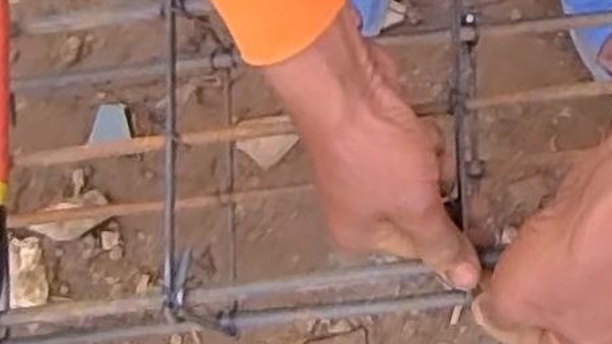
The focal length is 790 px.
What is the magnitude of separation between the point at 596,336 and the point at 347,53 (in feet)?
0.540

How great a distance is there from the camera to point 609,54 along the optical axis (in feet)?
2.220

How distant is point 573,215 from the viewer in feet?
1.020

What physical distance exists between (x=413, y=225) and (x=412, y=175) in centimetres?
2.4

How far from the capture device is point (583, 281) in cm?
31.5

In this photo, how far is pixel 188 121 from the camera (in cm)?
77.7

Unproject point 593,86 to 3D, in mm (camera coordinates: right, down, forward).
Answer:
(156, -48, 417)

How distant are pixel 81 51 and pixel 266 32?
1.676ft

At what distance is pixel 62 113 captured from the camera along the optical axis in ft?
2.596

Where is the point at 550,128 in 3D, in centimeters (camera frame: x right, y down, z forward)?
(21.9, -4.1, 69.5)

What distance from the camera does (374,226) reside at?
38.6cm

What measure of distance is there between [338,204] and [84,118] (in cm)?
47.4

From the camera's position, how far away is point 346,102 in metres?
0.349

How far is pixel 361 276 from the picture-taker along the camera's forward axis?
1.394 ft

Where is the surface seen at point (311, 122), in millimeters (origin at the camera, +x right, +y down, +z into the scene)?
(4, -21, 351)

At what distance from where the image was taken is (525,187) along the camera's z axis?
68.2 centimetres
